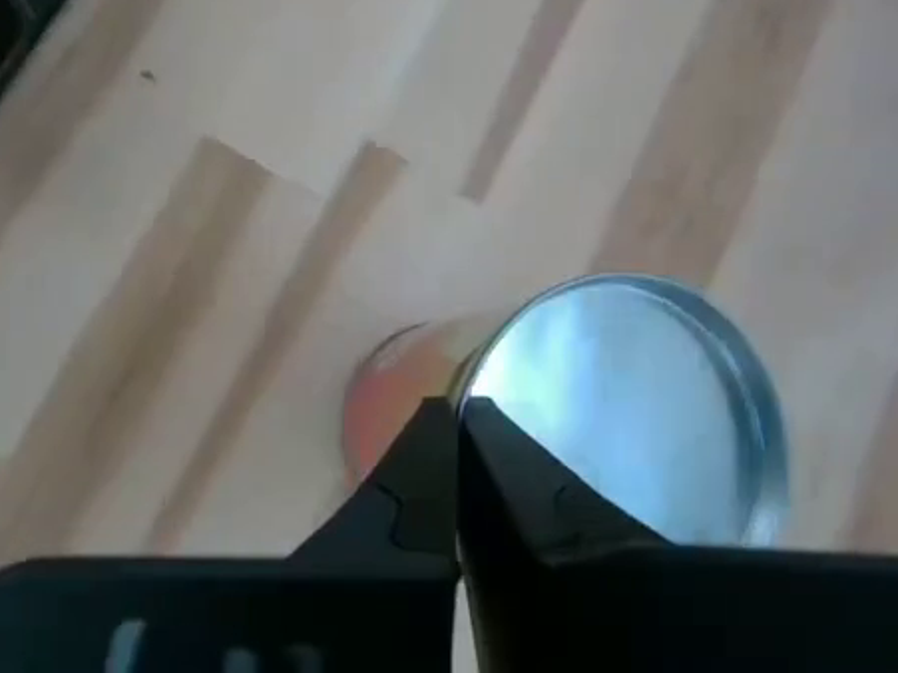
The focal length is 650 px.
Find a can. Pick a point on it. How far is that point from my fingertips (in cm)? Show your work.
Where the fingertips would meet: pixel (447, 429), depth ≈ 10.9 cm
Can: pixel (618, 367), depth ≈ 12.0 cm
Ahead = object depth - fingertip depth = 12.0 - 10.9 = 1.1 cm
Right of the fingertips ≈ 3.3 cm
Down from the fingertips ≈ -1.0 cm
Straight-line distance = sqrt(ahead^2 + right^2 + down^2) = sqrt(1.1^2 + 3.3^2 + (-1.0)^2) = 3.6 cm
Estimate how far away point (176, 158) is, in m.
0.184
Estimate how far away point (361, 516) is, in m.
0.065
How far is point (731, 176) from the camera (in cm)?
22.6
